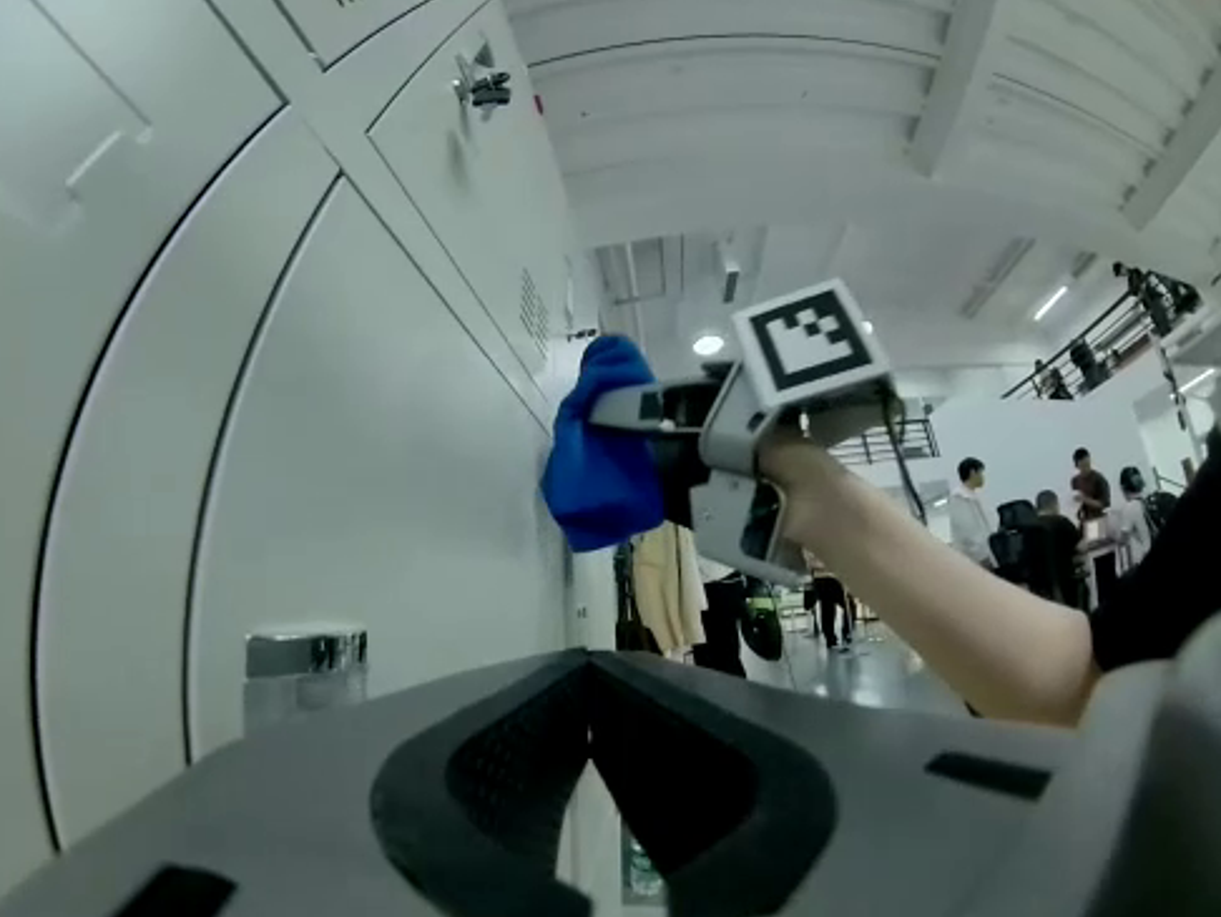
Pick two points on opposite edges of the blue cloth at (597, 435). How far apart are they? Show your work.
True size ≈ 14.5 cm
Edges: (591, 346), (606, 546)
Apparent size = √((606 − 591)² + (546 − 346)²) = 201 px
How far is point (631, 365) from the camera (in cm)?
26.8
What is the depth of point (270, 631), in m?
0.073
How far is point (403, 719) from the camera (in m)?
0.064
